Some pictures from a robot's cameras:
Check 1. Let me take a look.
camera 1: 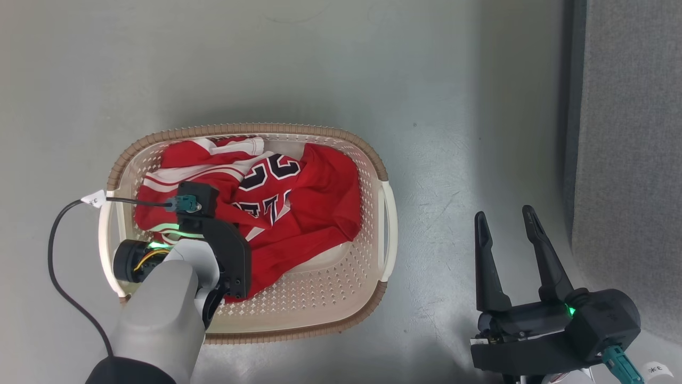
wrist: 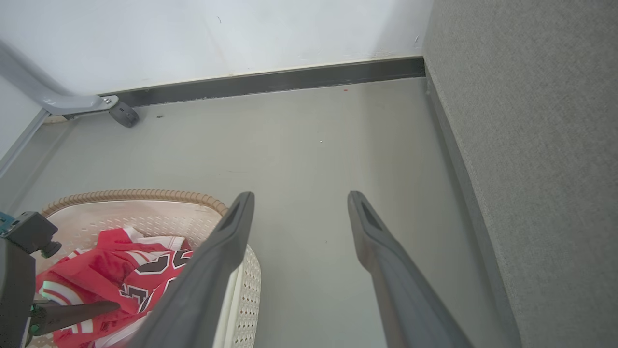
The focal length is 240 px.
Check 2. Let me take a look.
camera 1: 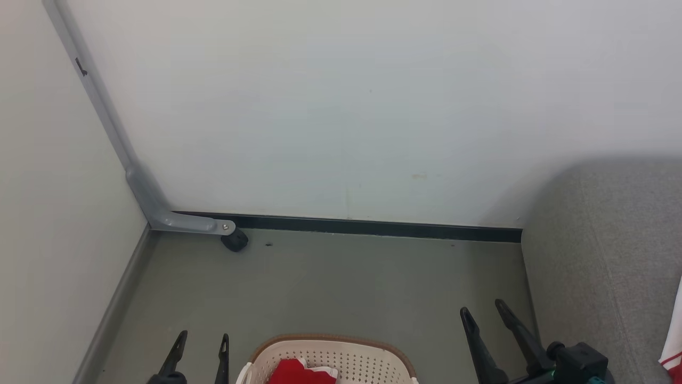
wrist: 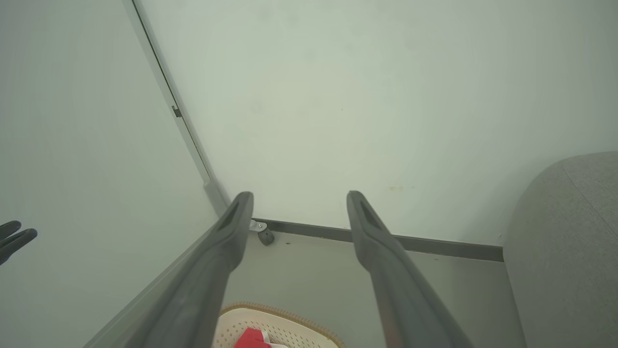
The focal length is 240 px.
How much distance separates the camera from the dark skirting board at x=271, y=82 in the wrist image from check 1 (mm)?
523 millimetres.
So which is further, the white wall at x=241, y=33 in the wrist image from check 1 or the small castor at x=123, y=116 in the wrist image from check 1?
The small castor.
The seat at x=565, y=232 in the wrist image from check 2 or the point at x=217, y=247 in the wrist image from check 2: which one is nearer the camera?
The point at x=217, y=247 in the wrist image from check 2.
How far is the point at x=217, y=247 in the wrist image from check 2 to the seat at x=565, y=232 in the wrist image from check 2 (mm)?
418 millimetres.
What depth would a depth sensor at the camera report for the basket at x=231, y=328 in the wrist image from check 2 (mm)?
480 millimetres.
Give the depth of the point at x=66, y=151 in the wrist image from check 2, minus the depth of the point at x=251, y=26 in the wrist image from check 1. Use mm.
70 millimetres.
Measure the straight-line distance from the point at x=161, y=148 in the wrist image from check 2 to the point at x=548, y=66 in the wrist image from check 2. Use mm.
904 millimetres.
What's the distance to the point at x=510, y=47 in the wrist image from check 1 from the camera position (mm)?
187 millimetres.
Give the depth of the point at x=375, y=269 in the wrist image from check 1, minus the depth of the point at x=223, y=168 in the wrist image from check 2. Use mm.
-745 millimetres.
